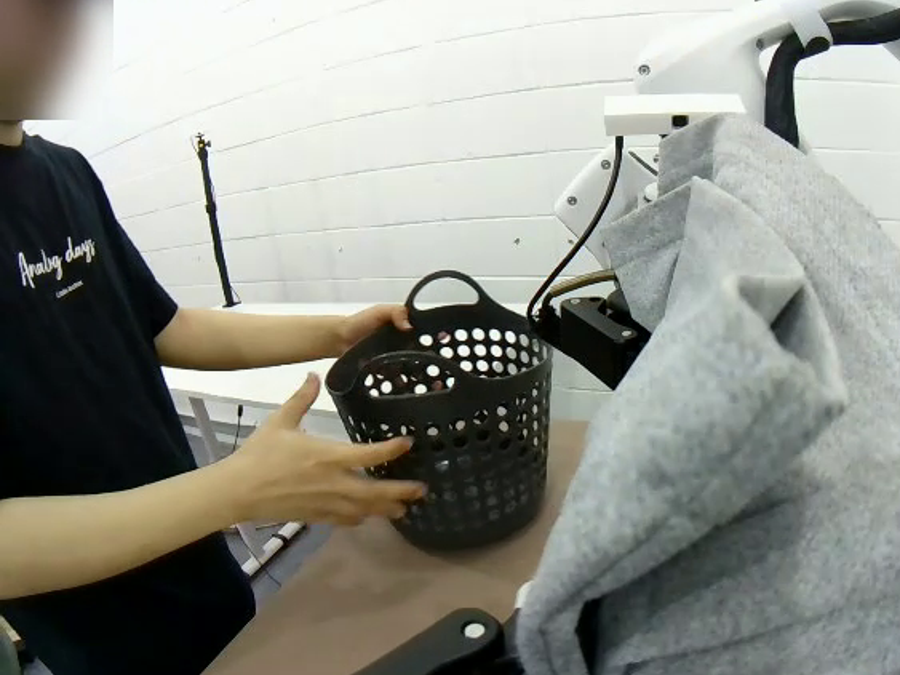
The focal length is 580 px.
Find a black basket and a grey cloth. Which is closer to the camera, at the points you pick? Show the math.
Black basket: at (400, 376), depth ≈ 69.1 cm
Grey cloth: at (740, 440), depth ≈ 7.2 cm
Compare the depths: 7.2 < 69.1
Closer: grey cloth
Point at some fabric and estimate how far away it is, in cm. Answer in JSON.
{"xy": [90, 424], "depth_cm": 42.9}
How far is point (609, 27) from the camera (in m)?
1.458
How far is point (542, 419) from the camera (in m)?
0.590
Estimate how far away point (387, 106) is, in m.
1.750
